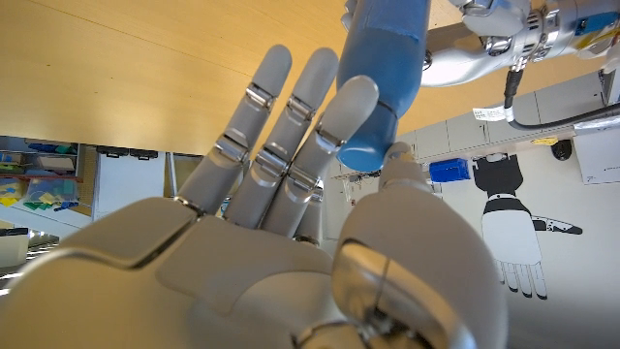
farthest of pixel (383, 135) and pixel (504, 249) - pixel (504, 249)
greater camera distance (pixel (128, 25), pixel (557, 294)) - pixel (557, 294)
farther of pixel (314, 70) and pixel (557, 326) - pixel (557, 326)
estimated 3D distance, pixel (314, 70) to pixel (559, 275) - 4.06 m
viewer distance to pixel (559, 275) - 2.58 m
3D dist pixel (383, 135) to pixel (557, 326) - 4.27 m
